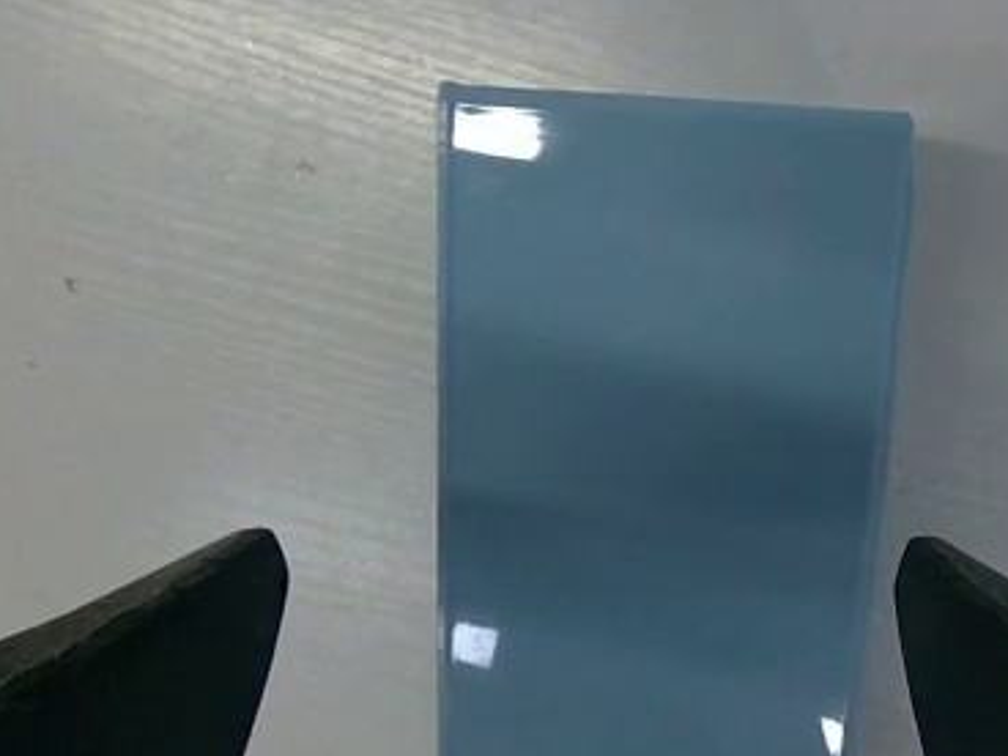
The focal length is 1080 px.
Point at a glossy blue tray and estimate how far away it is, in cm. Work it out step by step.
Pixel: (658, 568)
Edges: (436, 555), (871, 584)
Size in pixels = sqrt((871 - 436)^2 + (584 - 555)^2) = 436 px
True size ≈ 7.1 cm
Depth = focal length * true size / size in pixels = 1080 * 7.1 / 436 = 17.6 cm
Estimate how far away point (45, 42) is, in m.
0.233
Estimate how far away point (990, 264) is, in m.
0.227
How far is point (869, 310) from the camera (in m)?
0.161
